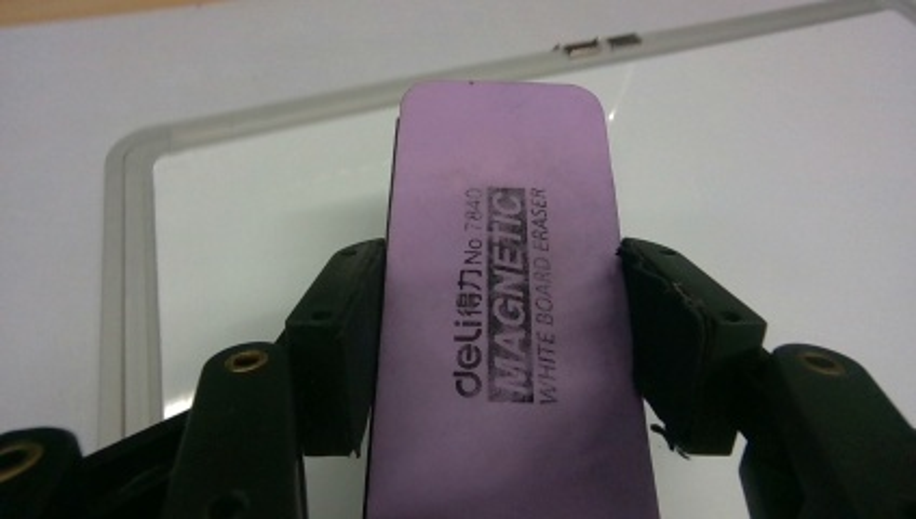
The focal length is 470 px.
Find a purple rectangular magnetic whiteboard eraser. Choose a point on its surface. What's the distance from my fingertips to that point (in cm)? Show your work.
Where the fingertips would meet: pixel (498, 291), depth ≈ 11.4 cm
Purple rectangular magnetic whiteboard eraser: pixel (510, 420), depth ≈ 7.8 cm
Ahead = object depth − fingertip depth = 7.8 − 11.4 = -3.6 cm
Right of the fingertips ≈ -0.1 cm
Down from the fingertips ≈ 1.9 cm
Straight-line distance = √(ahead² + right² + down²) = √((-3.6)² + (-0.1)² + 1.9²) = 4.1 cm
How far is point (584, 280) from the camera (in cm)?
9.0
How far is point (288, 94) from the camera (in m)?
0.234
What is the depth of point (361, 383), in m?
0.076
